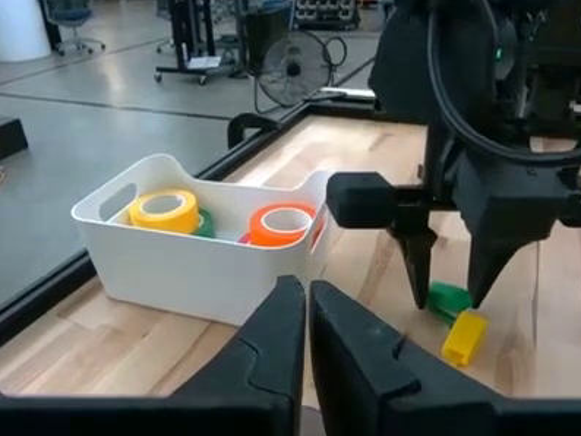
[request] Camera-to-yellow roll at (x=161, y=211) range?
[reply] 438 mm.
[request] What's the distance to the red roll at (x=281, y=224) from the camera position?
[reply] 404 mm.
[request] i need the depth for the white bin at (x=171, y=265)
[reply] 348 mm.
[request] Estimate depth: pixel (x=173, y=347).
[reply] 347 mm.
[request] Need to know the nearer one: pixel (x=73, y=46) or pixel (x=202, y=294).
[reply] Pixel (x=202, y=294).
[request] How far does the camera sit from pixel (x=248, y=95)?
[reply] 3840 mm.
